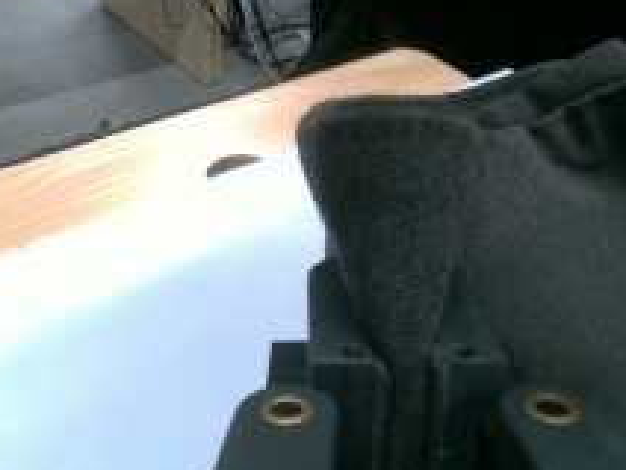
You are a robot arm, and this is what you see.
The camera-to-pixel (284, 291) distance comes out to 317 millimeters.
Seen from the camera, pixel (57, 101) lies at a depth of 1539 millimeters.
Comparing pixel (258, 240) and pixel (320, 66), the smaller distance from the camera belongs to pixel (258, 240).
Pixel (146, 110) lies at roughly 1555 millimeters from the camera.
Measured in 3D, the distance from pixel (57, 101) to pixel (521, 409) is 1632 millimeters.
